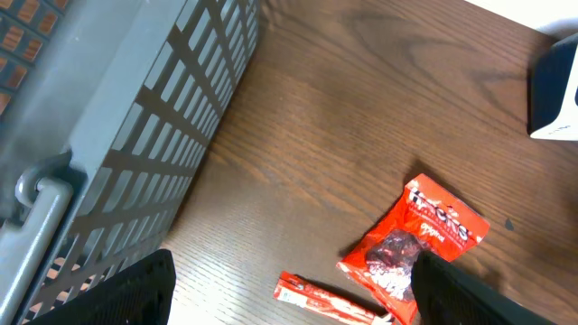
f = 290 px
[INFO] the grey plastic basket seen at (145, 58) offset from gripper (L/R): Left 6.0 cm
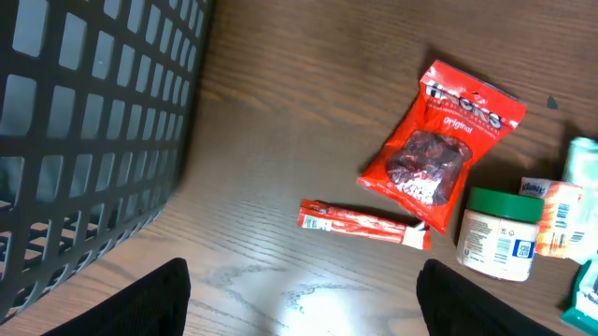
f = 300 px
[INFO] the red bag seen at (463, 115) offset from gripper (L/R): Right 16.8 cm
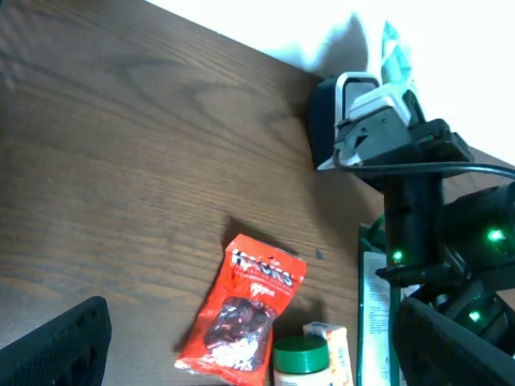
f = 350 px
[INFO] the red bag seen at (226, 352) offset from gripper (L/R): Left 2.4 cm
